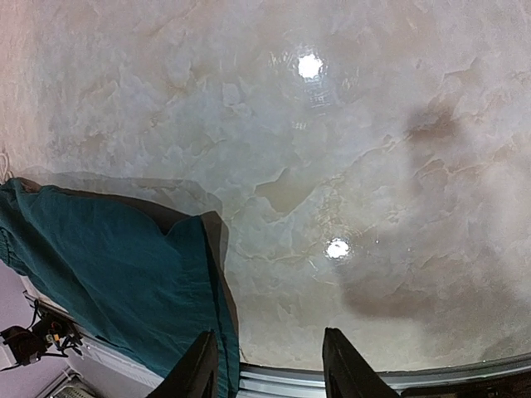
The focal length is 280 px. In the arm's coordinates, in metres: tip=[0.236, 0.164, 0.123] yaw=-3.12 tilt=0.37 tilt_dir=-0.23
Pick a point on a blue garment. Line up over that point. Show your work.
Blue garment: at (141, 286)
Spot straight below the gripper: (326, 220)
Offset right in the picture: about -0.148 m
Offset up in the picture: about -0.067 m
Picture right, in the arm's axes = (cos(yaw), sin(yaw)) = (cos(-3.12), sin(-3.12)) = (-1.000, -0.022)
Picture up, in the arm's axes = (-sin(yaw), cos(yaw)) = (0.022, -1.000)
Move = offset right * picture right + offset up * picture up = -0.148 * (-1.000, -0.022) + (-0.067) * (0.022, -1.000) = (0.147, 0.070) m
Goal = tip + move = (0.236, 0.164) + (0.147, 0.070) = (0.383, 0.234) m
Length of the move = sqrt(0.147^2 + 0.070^2) = 0.163 m
Already lined up (within 0.02 m)? 0.163 >= 0.02, so no
